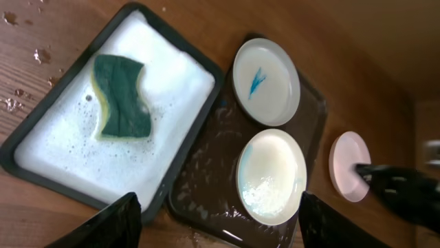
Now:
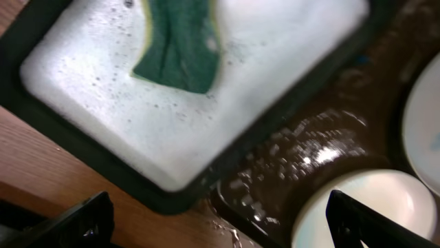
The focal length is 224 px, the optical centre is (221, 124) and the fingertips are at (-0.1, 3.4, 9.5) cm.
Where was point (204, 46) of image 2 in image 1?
[140, 111]
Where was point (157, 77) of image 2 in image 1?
[117, 133]
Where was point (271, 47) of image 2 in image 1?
[175, 106]
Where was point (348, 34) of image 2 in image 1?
[210, 91]
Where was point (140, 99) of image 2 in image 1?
[104, 153]
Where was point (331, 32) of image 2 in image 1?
[202, 92]
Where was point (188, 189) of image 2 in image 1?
[151, 205]
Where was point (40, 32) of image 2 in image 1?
[31, 126]
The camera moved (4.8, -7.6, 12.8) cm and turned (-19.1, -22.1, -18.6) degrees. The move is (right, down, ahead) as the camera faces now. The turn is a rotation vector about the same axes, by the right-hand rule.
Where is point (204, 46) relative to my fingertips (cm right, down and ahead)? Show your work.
Same point in image 1: (140, 111)
Lens distortion: small
Corrected for the turn = (140, 111) rotated by (19.1, 22.1, 18.6) degrees = (247, 22)
Disparity in x = 247 - 204 = 43 px
Pixels from centre = 247 - 221 = 26 px
Depth = (focal length * move right - pixels from centre * move ahead) / disparity = (224 * 4.8 - 26 * 12.8) / 43 = (1075.2 - 332.8) / 43 = 742.4 / 43 = 17.3 cm
Right of the camera = (x - centre x) * depth / focal length = (204 - 221) * 17.3 / 224 = -1.3 cm
Down from the camera = (y - centre y) * depth / focal length = (46 - 124) * 17.3 / 224 = -6.0 cm
From the fingertips = (right, down, depth) - fingertips = (-1.3, -6.0, 17.3) - (-0.1, 3.4, 9.5) = (-1.2, -9.4, 7.8) cm
Would the fingertips close on that exact spot? no
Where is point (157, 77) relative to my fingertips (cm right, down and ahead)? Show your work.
Same point in image 1: (117, 133)
Lens distortion: small
Corrected for the turn = (117, 133) rotated by (19.1, 22.1, 18.6) degrees = (221, 40)
Disparity in x = 221 - 157 = 64 px
Pixels from centre = 221 - 221 = 0 px
Depth = (focal length * move right - pixels from centre * move ahead) / disparity = (224 * 4.8 - 0 * 12.8) / 64 = (1075.2 - 0) / 64 = 1075.2 / 64 = 16.8 cm
Right of the camera = (x - centre x) * depth / focal length = (157 - 221) * 16.8 / 224 = -4.8 cm
Down from the camera = (y - centre y) * depth / focal length = (77 - 124) * 16.8 / 224 = -3.5 cm
From the fingertips = (right, down, depth) - fingertips = (-4.8, -3.5, 16.8) - (-0.1, 3.4, 9.5) = (-4.7, -6.9, 7.3) cm
Would the fingertips close on that exact spot? no
